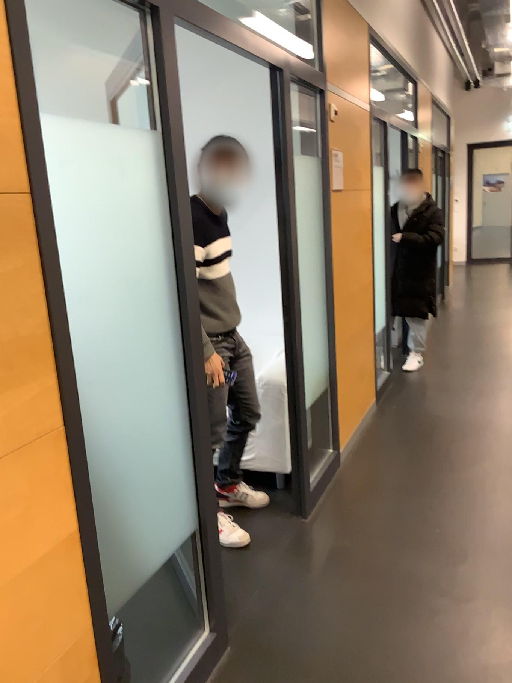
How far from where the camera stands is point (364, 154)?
161 inches

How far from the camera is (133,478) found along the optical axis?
164 cm

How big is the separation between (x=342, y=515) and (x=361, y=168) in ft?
7.55

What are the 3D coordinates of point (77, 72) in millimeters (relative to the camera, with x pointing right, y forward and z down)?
(-1242, 4138, -1871)

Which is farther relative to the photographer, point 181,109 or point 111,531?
point 181,109

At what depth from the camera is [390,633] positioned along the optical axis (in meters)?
2.14

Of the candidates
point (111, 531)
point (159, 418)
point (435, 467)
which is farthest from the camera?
point (435, 467)

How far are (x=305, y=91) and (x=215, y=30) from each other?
1.19 meters

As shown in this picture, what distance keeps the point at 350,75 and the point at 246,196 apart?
39.2 inches

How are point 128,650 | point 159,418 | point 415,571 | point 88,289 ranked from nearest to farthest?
point 88,289, point 159,418, point 128,650, point 415,571

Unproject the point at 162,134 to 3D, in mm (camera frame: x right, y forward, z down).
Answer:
(-267, 1693, -588)

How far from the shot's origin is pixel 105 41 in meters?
4.02

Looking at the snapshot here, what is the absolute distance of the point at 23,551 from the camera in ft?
4.02

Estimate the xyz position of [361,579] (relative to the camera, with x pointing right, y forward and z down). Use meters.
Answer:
(0.43, 2.44, 0.96)

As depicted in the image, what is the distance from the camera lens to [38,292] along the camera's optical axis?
4.07 ft

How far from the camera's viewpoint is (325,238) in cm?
332

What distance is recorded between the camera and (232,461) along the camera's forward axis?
120 inches

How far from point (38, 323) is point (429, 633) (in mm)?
1741

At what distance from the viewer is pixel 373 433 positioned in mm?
3962

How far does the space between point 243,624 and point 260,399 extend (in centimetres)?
130

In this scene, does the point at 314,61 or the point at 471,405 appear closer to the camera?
the point at 314,61

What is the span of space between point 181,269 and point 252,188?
7.19 feet
